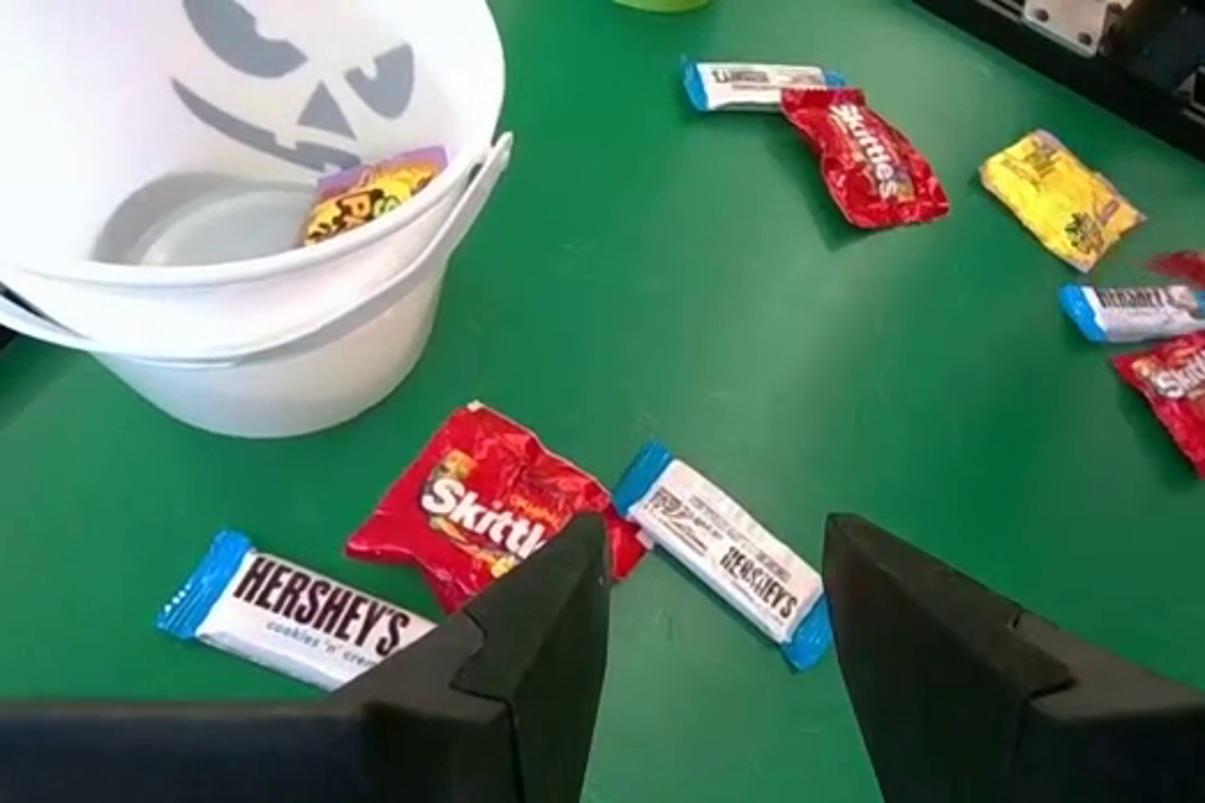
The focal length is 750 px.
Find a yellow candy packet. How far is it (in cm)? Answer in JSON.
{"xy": [1060, 197], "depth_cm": 40.4}
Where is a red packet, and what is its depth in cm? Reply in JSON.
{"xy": [887, 192], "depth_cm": 36.9}
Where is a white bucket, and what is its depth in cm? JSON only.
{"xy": [132, 137], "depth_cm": 25.0}
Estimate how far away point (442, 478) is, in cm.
25.4
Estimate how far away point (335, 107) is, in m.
0.267
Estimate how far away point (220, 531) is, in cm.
23.5
